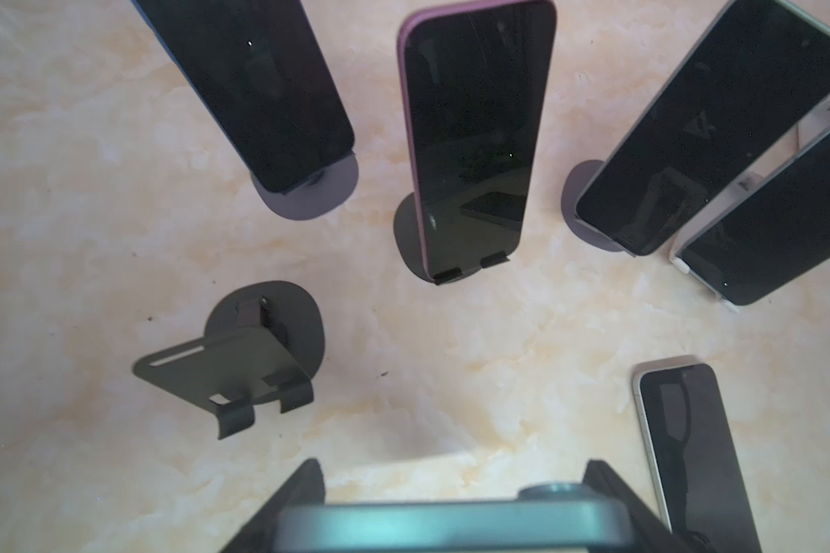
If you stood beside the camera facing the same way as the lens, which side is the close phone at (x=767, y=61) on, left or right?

right

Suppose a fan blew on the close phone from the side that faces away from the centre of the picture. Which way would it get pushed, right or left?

left

